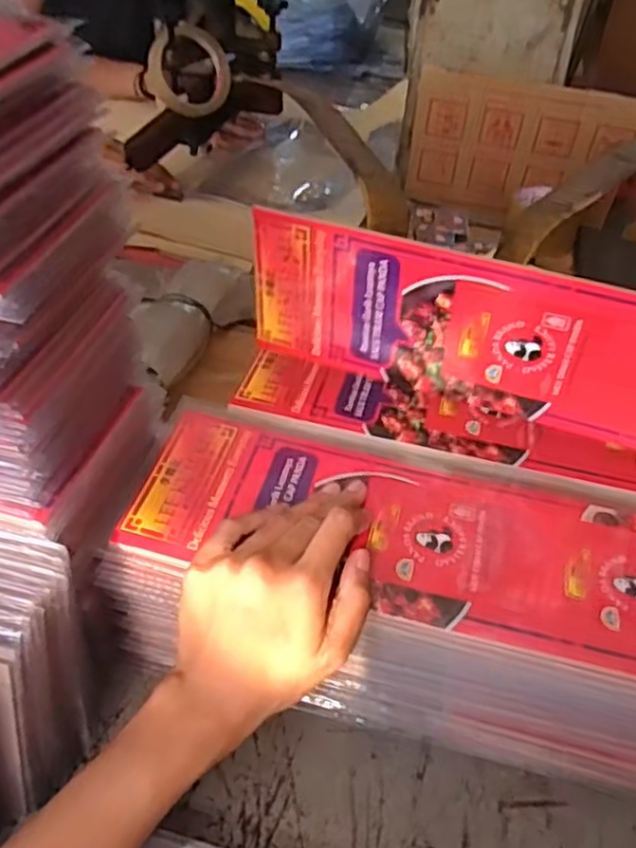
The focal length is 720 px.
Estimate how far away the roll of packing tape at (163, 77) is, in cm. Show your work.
Edges: (185, 21), (185, 117)
True size ≈ 11.3 cm
Size in pixels = 117 - 21 = 96 px
Distance = focal length * true size / size in pixels = 720 * 11.3 / 96 = 84.8 cm
